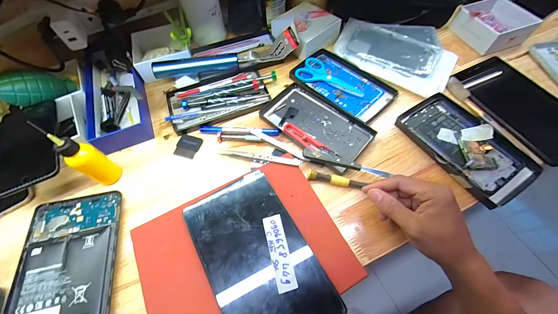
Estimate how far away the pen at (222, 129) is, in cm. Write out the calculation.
Edge pixels: (199, 129), (279, 132)
Actual span across the view ≈ 13.2 cm
Apparent span = √((279 − 199)² + (132 − 129)²) = 80 px
Focal length ≈ 240 px
Distance = focal length × actual span / apparent span = 240 × 13.2 / 80 = 39.6 cm
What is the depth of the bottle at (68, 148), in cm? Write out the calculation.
Edge pixels: (26, 123), (122, 172)
Actual span across the view ≈ 14.6 cm
Apparent span = √((122 − 26)² + (172 − 123)²) = 108 px
Distance = focal length × actual span / apparent span = 240 × 14.6 / 108 = 32.4 cm
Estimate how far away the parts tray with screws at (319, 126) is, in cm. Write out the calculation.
Edge pixels: (274, 97), (361, 152)
Actual span across the view ≈ 17.5 cm
Apparent span = √((361 − 274)² + (152 − 97)²) = 103 px
Distance = focal length × actual span / apparent span = 240 × 17.5 / 103 = 40.8 cm
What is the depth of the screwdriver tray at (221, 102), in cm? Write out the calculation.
Edge pixels: (169, 112), (276, 80)
Actual span across the view ≈ 20.4 cm
Apparent span = √((276 − 169)² + (112 − 80)²) = 112 px
Distance = focal length × actual span / apparent span = 240 × 20.4 / 112 = 43.7 cm
